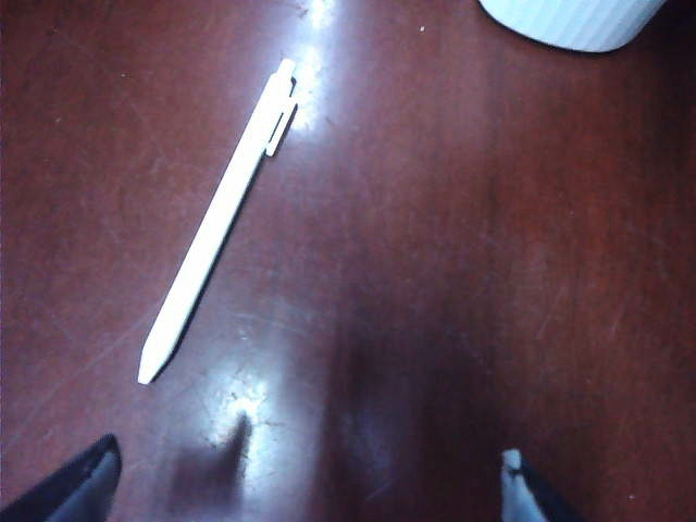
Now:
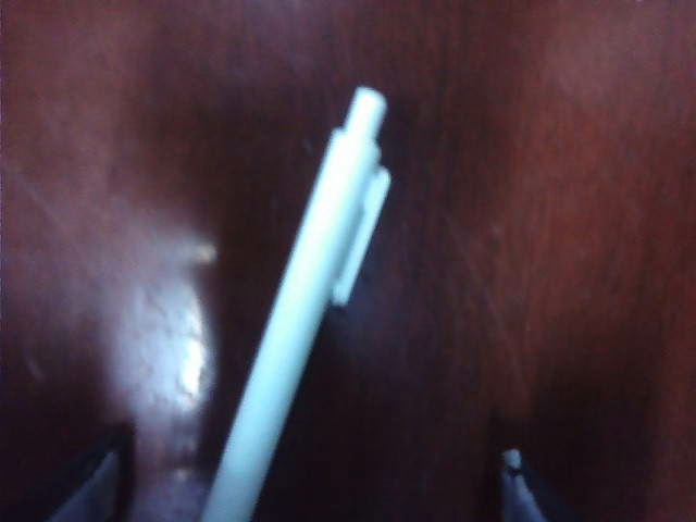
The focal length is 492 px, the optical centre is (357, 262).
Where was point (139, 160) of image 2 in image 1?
[181, 95]
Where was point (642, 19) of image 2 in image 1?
[422, 40]
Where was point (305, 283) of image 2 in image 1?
[249, 136]
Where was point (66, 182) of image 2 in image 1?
[147, 103]
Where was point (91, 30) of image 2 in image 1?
[167, 47]
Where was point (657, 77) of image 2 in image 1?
[432, 64]
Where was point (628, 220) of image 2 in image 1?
[422, 126]
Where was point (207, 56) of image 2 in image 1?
[216, 56]
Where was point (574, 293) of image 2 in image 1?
[395, 160]
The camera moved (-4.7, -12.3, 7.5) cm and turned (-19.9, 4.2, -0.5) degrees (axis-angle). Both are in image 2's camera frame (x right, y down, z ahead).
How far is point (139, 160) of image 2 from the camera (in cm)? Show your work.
Match in image 1: (181, 95)
Lens distortion: small
Corrected for the turn = (181, 95) rotated by (19.9, -4.2, 0.5) degrees = (98, -145)
Shift in y = -145 − 160 = -305 px
Pixels from centre = -145 − 262 = -407 px
Depth = (focal length × move down − pixels from centre × move ahead) / shift = (492 × (-12.3) − (-407) × 7.5) / (-305) = (-6051.6 − (-3052.5)) / (-305) = -2999.1 / (-305) = 9.8 cm
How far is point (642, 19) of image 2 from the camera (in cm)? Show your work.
Match in image 1: (422, 40)
Lens distortion: small
Corrected for the turn = (422, 40) rotated by (19.9, -4.2, 0.5) degrees = (401, -212)
Shift in x = 401 − 642 = -241 px
Pixels from centre = 401 − 357 = 44 px
Depth = (focal length × move right − pixels from centre × move ahead) / shift = (492 × (-4.7) − 44 × 7.5) / (-241) = (-2312.4 − 330) / (-241) = -2642.4 / (-241) = 11.0 cm
